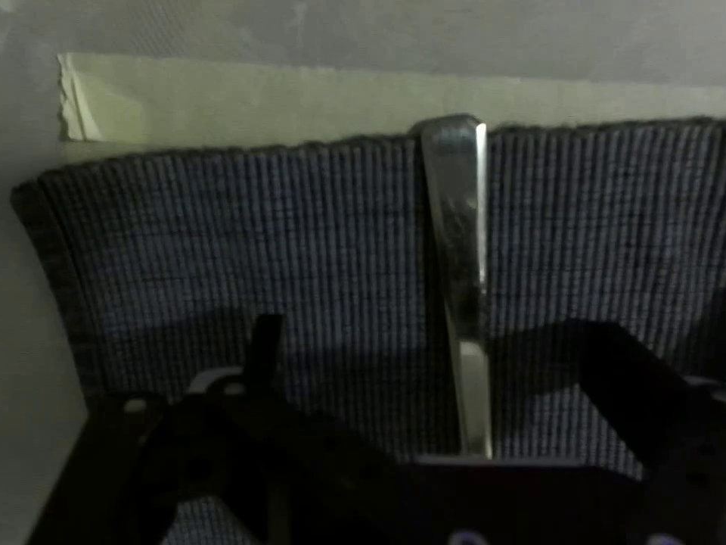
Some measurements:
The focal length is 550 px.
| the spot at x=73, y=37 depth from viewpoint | 14.7 cm |
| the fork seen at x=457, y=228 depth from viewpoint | 15.5 cm |
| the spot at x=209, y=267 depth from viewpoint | 16.5 cm |
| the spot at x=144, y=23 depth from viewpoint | 14.5 cm |
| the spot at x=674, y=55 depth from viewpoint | 14.1 cm |
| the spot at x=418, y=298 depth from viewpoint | 16.5 cm |
